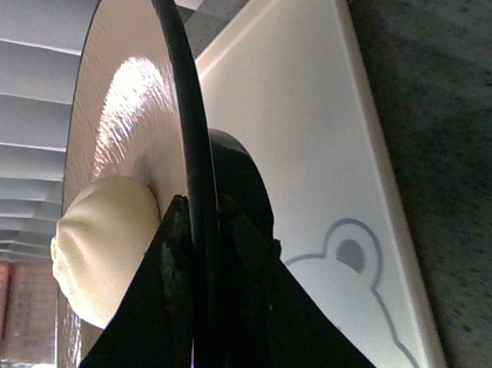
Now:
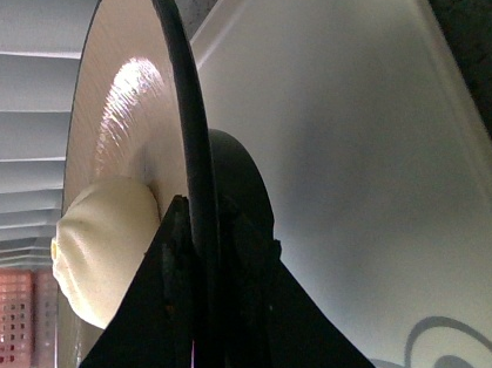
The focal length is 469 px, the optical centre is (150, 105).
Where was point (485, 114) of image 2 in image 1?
[380, 105]
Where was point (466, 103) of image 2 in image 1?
[369, 98]
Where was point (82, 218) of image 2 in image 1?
moved
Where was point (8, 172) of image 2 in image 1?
[12, 159]
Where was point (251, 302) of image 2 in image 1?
on the gripper
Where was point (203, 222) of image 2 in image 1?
on the gripper
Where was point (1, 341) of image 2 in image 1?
out of view
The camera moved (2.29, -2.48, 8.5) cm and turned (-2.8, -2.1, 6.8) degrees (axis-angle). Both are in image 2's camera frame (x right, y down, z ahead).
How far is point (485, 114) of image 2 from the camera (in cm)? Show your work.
Match in image 1: (380, 105)
Lens distortion: small
Corrected for the turn = (380, 105) rotated by (2.8, 2.1, -6.8) degrees = (399, 53)
Parallax in x = 399 − 485 = -86 px
Pixels from centre = 399 − 150 = 249 px
Depth = (focal length × move right − pixels from centre × move ahead) ÷ parallax = (469 × 2.29 − 249 × 8.5) ÷ (-86) = (1074.01 − 2116.5) ÷ (-86) = -1042.49 ÷ (-86) = 12.1 cm
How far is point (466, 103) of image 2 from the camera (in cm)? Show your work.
Match in image 1: (369, 98)
Lens distortion: small
Corrected for the turn = (369, 98) rotated by (2.8, 2.1, -6.8) degrees = (387, 47)
Parallax in x = 387 − 466 = -79 px
Pixels from centre = 387 − 150 = 237 px
Depth = (focal length × move right − pixels from centre × move ahead) ÷ parallax = (469 × 2.29 − 237 × 8.5) ÷ (-79) = (1074.01 − 2014.5) ÷ (-79) = -940.49 ÷ (-79) = 11.9 cm
